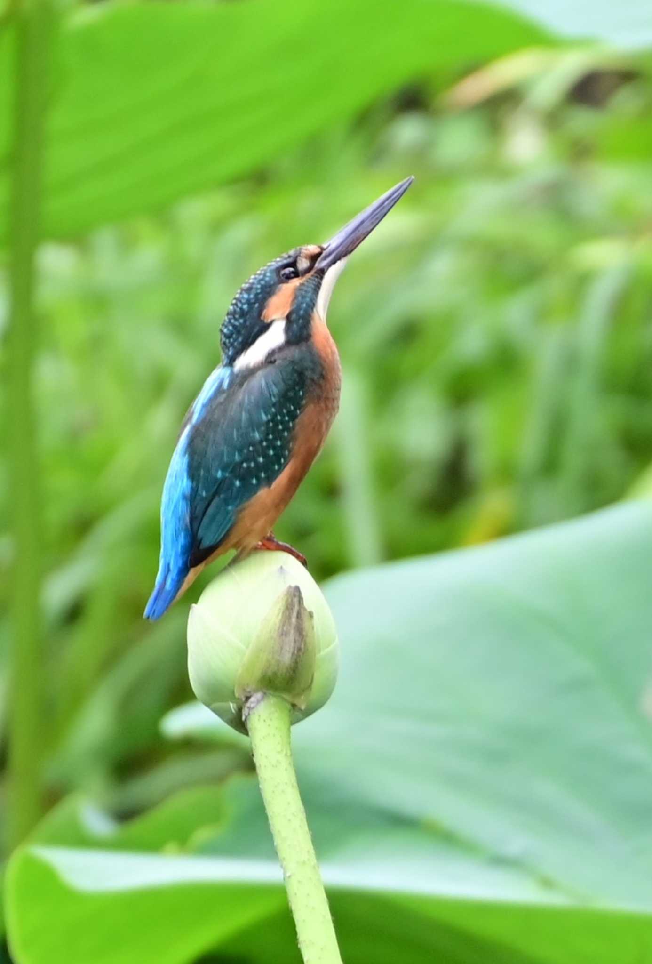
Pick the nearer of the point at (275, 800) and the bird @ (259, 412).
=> the point at (275, 800)
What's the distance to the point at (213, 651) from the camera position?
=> approximately 560mm
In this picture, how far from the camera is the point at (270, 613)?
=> approximately 560mm
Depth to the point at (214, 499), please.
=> approximately 599mm
